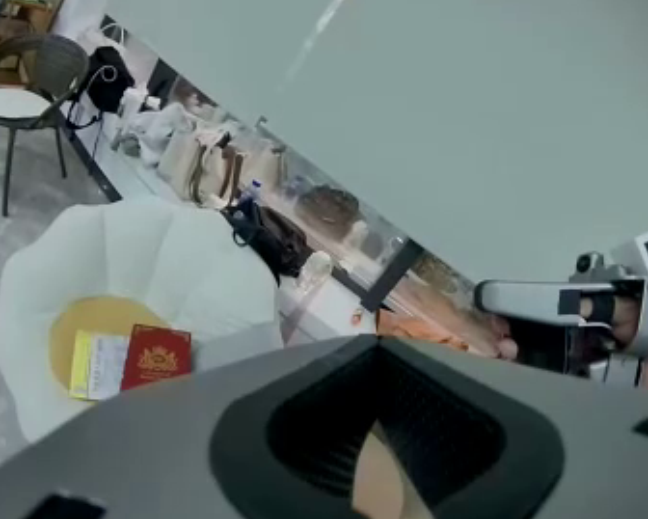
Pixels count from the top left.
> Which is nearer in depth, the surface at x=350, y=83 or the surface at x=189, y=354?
The surface at x=189, y=354.
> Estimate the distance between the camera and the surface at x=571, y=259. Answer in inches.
34.0 inches.
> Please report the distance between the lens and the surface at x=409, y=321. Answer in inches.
47.6 inches.
